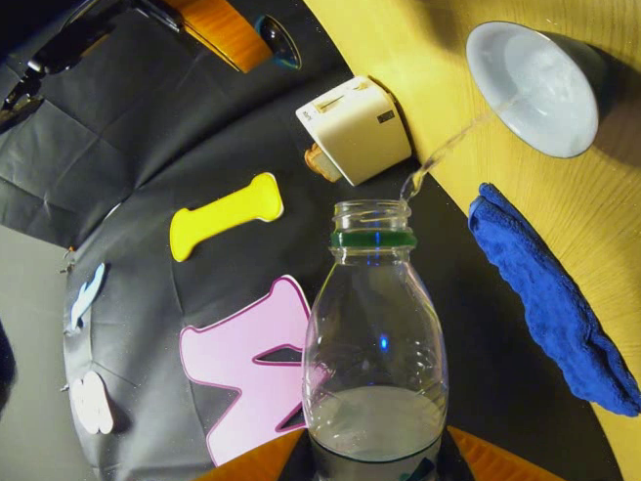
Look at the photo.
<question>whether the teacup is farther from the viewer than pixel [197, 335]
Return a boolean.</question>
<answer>false</answer>
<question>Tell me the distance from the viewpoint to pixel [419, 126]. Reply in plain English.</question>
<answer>Its depth is about 457mm.</answer>
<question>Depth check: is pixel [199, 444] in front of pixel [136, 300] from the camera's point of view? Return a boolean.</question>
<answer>true</answer>
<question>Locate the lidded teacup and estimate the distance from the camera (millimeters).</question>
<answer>I can't see the lidded teacup here.</answer>
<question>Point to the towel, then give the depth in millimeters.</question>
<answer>[553, 302], 277mm</answer>
